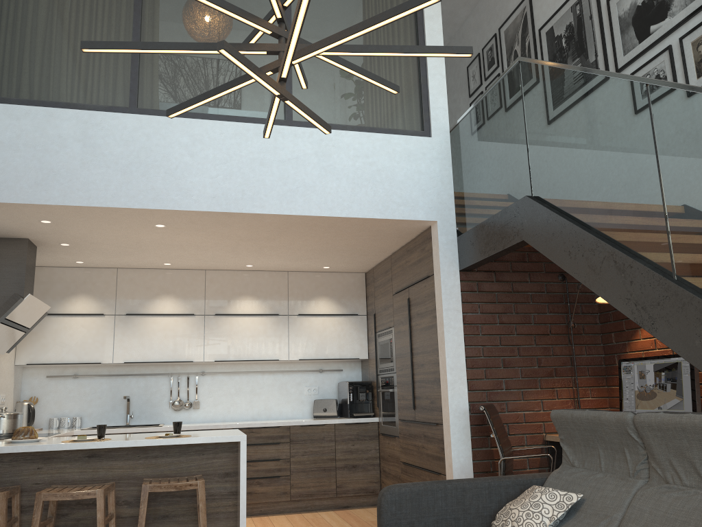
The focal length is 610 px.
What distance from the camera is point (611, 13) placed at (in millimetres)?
4846

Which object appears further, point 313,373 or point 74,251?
point 313,373

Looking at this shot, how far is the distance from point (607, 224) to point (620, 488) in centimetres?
127

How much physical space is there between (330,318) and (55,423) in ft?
9.42

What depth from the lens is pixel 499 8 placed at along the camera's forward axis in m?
6.71

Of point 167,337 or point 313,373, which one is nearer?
point 167,337

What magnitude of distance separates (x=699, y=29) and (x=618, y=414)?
9.15 feet

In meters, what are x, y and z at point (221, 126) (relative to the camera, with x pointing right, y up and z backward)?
(-0.96, 1.01, -4.49)

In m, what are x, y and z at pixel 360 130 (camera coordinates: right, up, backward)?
(0.07, 1.05, -4.79)

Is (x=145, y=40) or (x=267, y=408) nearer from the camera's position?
(x=145, y=40)

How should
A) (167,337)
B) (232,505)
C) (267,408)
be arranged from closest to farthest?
1. (232,505)
2. (167,337)
3. (267,408)

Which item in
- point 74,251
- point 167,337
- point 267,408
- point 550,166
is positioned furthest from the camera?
point 267,408

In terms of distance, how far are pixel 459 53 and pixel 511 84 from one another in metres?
2.36

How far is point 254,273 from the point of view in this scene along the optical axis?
6.43m

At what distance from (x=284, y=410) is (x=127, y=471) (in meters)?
2.59

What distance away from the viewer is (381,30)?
5.06 metres

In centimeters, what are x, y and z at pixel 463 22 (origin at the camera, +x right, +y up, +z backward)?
(141, 301, -761)

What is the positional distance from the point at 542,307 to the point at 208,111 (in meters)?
3.00

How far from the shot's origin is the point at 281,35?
1.88 meters

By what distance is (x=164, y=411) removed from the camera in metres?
6.23

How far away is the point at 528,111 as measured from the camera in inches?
152

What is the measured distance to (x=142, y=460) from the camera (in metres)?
4.09

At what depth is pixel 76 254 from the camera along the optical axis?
5.50 m
